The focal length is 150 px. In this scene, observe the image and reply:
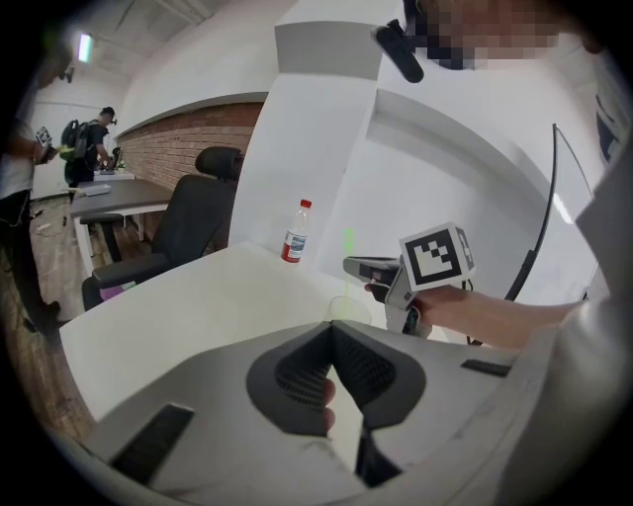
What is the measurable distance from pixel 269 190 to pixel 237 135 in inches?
24.35

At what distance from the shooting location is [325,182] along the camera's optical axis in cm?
43.2

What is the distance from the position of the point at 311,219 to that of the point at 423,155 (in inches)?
19.64

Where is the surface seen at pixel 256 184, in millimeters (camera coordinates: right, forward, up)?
(-223, 472, 239)

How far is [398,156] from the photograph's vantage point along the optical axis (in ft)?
1.521

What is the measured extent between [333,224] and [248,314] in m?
0.437

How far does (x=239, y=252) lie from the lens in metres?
0.463

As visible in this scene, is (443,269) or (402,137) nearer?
(443,269)

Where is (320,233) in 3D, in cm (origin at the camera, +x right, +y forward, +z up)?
(0.2, 48.6, 6.2)

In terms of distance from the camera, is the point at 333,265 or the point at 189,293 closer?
the point at 189,293

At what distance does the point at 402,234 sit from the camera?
1.795 feet

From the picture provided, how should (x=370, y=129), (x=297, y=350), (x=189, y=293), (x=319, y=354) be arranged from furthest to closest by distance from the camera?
(x=370, y=129), (x=189, y=293), (x=319, y=354), (x=297, y=350)

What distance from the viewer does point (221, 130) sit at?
2.251ft

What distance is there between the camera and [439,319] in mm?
167

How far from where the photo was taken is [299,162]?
0.426m

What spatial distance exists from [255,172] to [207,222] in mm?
355

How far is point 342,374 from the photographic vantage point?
8.7 centimetres

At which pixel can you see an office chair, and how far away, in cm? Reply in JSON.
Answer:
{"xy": [197, 212], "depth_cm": 57.8}

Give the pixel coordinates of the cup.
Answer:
[347,308]
